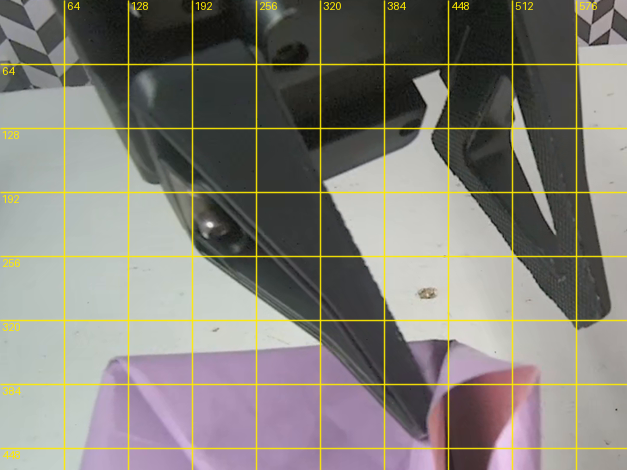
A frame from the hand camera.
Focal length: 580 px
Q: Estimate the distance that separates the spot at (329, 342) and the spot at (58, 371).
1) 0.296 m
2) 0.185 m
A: 1) 0.296 m
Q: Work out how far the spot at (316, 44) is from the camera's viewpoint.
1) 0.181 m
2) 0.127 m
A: 2) 0.127 m
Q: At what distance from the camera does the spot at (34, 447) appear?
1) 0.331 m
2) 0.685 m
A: 1) 0.331 m
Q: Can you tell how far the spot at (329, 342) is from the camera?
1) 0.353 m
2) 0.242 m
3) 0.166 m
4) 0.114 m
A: 4) 0.114 m
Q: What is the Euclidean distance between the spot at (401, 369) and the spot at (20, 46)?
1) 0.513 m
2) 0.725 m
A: 2) 0.725 m
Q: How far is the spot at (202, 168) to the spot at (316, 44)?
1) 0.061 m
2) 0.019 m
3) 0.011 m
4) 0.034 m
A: 4) 0.034 m
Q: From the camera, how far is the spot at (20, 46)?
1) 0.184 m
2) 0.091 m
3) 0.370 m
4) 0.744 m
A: 4) 0.744 m
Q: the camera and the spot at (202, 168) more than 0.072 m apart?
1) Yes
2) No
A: 1) Yes
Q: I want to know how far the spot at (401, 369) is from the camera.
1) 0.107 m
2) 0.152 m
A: 1) 0.107 m
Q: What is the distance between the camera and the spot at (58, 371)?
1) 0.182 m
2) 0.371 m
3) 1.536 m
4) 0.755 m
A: 2) 0.371 m
